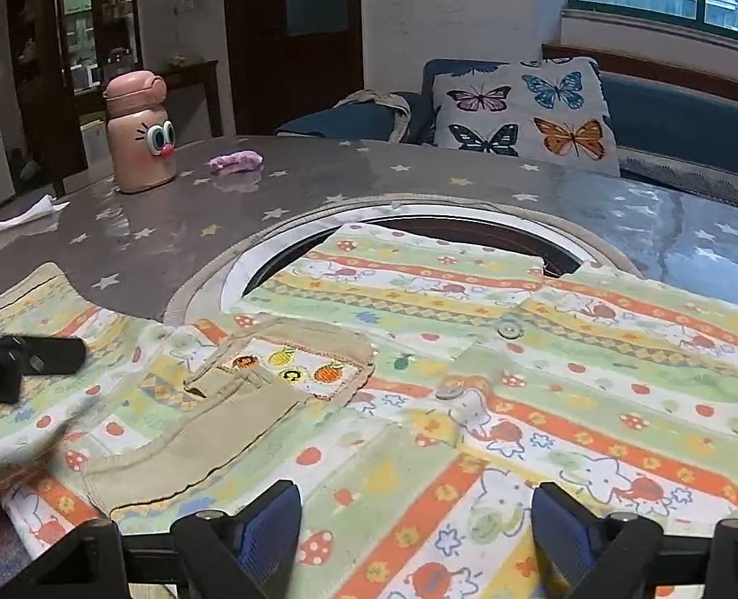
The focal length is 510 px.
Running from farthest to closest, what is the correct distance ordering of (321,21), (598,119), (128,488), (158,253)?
(321,21) > (598,119) > (158,253) > (128,488)

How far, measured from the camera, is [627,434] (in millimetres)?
188

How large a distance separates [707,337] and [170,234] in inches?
16.95

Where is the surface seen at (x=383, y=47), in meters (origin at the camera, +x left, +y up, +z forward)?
(-0.043, 1.179, 2.142)

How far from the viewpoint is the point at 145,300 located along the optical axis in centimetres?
33.1

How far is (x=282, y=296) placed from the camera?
321 millimetres

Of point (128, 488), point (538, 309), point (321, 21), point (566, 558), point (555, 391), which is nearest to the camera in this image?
point (566, 558)

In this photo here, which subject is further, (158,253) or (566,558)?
(158,253)

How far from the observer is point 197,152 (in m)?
0.745

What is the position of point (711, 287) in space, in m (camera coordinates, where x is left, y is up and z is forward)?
(-0.243, 0.016, 0.302)

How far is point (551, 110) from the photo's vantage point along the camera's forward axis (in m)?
1.525

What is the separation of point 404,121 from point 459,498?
1.784 metres

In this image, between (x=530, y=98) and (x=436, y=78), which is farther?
(x=436, y=78)

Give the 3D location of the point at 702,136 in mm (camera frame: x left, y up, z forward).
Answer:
(-1143, 621, 1434)

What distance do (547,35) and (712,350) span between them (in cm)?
220.3

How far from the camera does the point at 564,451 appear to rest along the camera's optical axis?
185mm

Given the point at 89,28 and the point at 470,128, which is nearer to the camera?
the point at 470,128

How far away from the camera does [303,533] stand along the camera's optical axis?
0.147 m

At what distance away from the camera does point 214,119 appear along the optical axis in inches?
113.54

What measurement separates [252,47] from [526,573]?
306.9cm

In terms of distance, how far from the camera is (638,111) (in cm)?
153.0

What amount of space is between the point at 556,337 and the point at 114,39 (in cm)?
409.4

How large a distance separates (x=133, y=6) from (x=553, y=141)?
119.70 inches
